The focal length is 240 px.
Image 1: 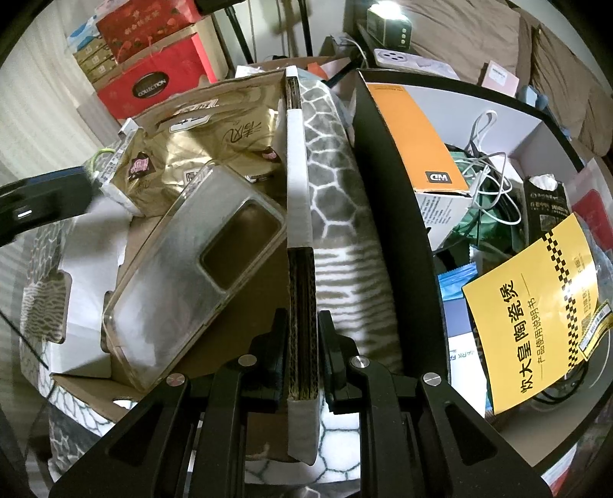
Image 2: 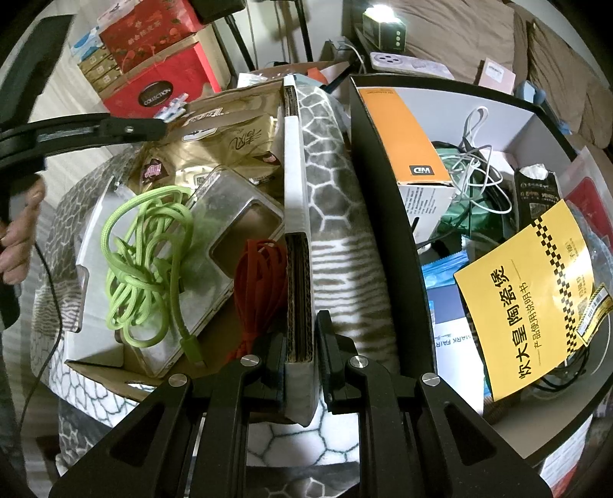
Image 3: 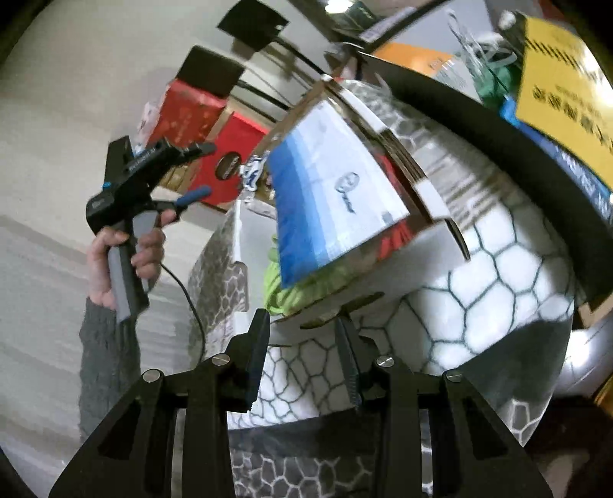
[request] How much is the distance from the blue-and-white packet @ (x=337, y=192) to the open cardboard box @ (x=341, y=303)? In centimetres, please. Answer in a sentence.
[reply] distance from the blue-and-white packet @ (x=337, y=192) to the open cardboard box @ (x=341, y=303) is roughly 7.3cm
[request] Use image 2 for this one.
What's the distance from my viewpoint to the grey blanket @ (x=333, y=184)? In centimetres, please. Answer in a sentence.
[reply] Measured from the camera, the grey blanket @ (x=333, y=184) is 18.5cm away.
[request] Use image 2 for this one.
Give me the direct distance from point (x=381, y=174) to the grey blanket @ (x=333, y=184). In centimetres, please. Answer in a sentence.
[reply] The 3D distance between point (x=381, y=174) and the grey blanket @ (x=333, y=184) comes to 5.3cm.
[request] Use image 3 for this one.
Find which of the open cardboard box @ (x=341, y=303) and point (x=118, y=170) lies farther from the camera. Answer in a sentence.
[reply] Between the open cardboard box @ (x=341, y=303) and point (x=118, y=170), the one lying at greater depth is point (x=118, y=170).
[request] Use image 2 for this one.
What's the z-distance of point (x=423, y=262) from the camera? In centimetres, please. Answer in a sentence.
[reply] The range from the camera to point (x=423, y=262) is 17.8cm.
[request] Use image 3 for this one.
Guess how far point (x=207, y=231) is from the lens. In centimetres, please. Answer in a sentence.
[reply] The camera is separated from point (x=207, y=231) by 76.3cm.
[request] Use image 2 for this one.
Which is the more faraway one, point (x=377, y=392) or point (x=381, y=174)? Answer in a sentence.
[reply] Comparing point (x=377, y=392) with point (x=381, y=174), the object at greater depth is point (x=381, y=174).
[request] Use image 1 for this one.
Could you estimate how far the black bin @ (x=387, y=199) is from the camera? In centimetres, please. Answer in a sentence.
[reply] The black bin @ (x=387, y=199) has a depth from the camera of 13.8cm.
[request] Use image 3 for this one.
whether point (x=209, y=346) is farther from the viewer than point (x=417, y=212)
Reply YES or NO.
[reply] YES
